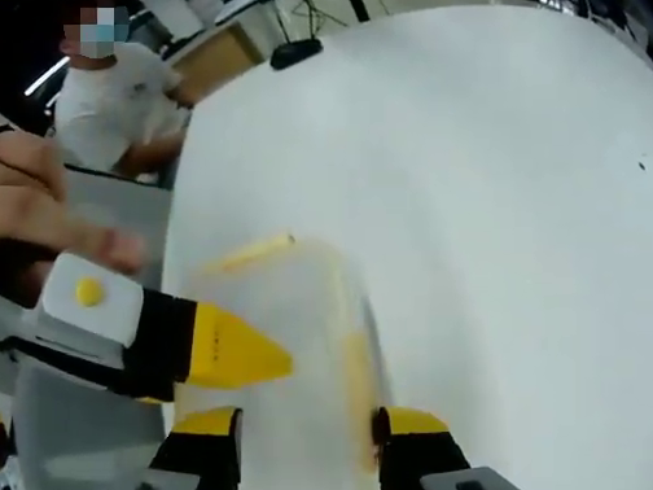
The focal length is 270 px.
If you measured from the camera, would the surface at 293,313 or the container near 290,401 be closer?
Answer:
the container near 290,401
If you measured from the camera, would the surface at 465,224 or the surface at 486,419 be closer?
Answer:
the surface at 486,419
If you measured from the camera, would the surface at 259,96 or the surface at 334,379 be closer?
Answer:
the surface at 334,379
